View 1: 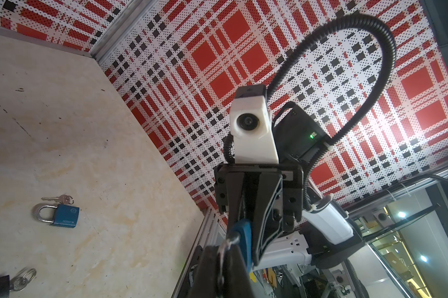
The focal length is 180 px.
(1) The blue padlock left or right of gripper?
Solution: Left.
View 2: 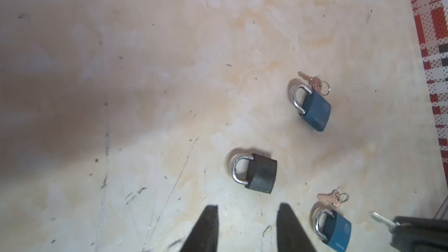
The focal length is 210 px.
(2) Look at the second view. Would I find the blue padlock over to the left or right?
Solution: Right.
